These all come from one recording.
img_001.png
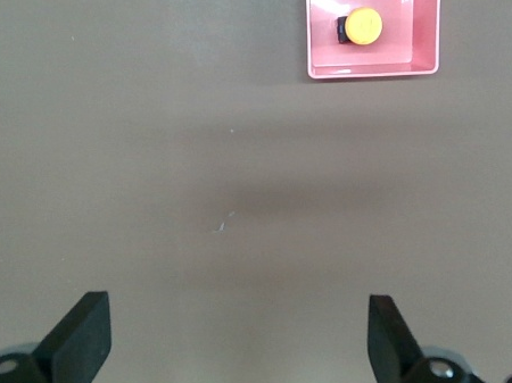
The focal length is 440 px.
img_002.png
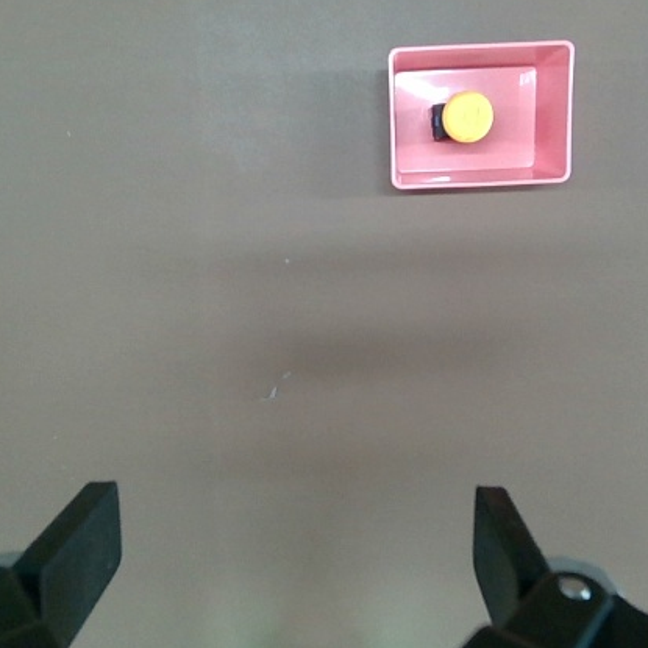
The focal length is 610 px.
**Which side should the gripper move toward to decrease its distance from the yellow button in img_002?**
Right.

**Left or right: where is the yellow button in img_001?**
Right.

